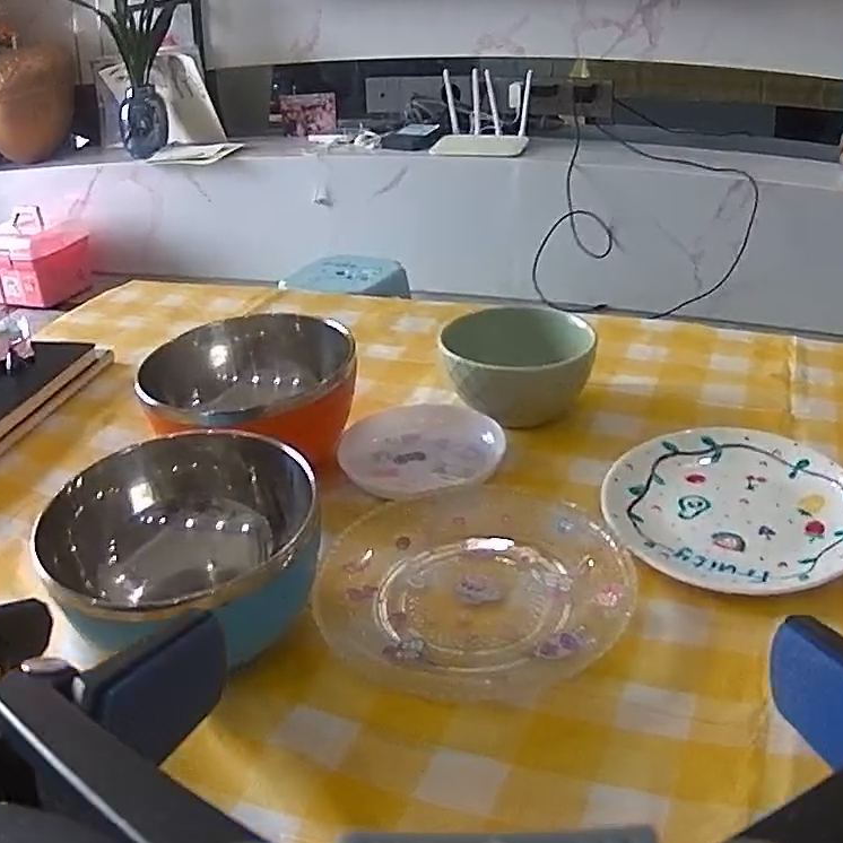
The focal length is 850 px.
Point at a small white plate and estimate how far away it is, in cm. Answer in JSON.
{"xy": [422, 450], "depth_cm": 49.0}
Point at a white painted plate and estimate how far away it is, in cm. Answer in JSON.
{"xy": [737, 509], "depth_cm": 42.9}
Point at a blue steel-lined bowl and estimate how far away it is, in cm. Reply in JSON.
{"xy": [180, 548], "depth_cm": 35.1}
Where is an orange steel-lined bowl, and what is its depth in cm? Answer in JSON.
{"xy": [248, 374], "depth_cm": 48.3}
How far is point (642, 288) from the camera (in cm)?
165.6
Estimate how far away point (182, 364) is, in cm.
47.3
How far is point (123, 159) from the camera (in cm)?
187.6
